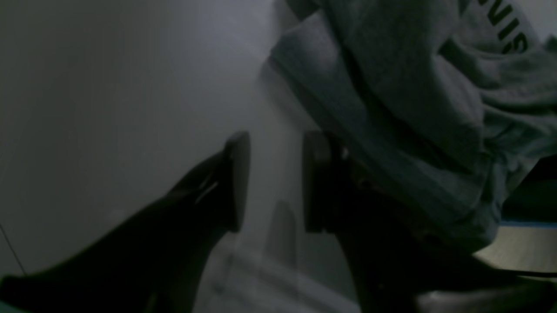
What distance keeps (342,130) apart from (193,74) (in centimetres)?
10.0

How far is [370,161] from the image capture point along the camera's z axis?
159 mm

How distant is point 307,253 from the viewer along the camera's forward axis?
0.149m

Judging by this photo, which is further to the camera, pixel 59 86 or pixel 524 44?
pixel 524 44

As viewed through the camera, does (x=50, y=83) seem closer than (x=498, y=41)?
Yes

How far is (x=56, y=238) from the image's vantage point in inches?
4.56

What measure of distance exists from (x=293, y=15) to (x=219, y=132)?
0.314ft

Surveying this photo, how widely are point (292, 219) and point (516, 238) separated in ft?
5.820

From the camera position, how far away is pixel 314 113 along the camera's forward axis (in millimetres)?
158

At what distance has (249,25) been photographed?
0.151 meters

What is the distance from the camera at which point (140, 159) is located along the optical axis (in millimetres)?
128

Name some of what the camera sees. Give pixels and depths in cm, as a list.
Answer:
- shirt (413,87): 13.4 cm

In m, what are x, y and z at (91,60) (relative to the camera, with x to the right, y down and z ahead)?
(-0.102, -0.053, 0.124)

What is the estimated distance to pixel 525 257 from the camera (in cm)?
130.5

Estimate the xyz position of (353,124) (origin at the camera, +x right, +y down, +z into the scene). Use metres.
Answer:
(0.046, -0.022, 0.153)

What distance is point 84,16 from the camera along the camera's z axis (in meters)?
0.125

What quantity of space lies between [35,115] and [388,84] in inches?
7.44
